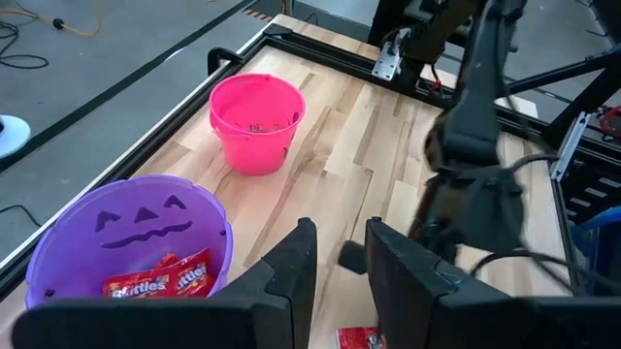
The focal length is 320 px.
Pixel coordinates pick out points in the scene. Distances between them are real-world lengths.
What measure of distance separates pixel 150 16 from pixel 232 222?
2.569 metres

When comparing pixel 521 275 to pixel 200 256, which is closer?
pixel 200 256

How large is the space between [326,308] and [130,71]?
210.1 cm

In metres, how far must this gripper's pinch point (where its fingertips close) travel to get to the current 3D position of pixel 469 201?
0.209

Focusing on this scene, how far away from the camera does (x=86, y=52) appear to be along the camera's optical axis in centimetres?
200.2

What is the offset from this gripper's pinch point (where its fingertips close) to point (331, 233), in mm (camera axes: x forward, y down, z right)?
(385, 68, 18)

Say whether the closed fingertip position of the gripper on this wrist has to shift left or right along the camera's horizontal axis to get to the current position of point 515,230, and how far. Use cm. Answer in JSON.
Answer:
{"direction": "right", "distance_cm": 16.8}

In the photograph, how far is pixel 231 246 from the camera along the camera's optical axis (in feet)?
1.017

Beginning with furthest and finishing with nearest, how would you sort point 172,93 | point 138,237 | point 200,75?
point 200,75
point 172,93
point 138,237

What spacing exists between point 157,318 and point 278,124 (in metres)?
0.554

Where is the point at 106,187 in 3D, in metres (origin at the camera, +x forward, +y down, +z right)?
(0.328, 0.011, -0.217)

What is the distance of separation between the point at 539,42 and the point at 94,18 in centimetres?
406.3

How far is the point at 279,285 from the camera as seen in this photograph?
0.206 feet

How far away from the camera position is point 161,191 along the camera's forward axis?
359 millimetres

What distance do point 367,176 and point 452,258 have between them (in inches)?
10.56

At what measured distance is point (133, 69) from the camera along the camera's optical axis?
1.973 m

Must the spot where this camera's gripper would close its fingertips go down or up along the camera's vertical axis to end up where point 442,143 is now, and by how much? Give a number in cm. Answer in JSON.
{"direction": "up", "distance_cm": 5.5}

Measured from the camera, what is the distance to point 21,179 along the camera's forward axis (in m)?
1.377

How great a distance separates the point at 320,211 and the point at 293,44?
495 millimetres

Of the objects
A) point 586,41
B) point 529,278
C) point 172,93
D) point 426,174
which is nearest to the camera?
point 529,278

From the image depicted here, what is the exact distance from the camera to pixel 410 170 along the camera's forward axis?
612mm

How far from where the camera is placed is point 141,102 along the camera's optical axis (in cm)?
180.2

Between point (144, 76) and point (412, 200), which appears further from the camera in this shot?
point (144, 76)

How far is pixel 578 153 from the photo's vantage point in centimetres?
72.0

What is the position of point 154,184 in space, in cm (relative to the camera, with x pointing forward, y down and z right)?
(35.0, 0.8, -17.7)

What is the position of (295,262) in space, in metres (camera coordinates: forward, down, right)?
(0.073, 0.020, -0.004)

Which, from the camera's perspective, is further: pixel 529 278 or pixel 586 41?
pixel 586 41
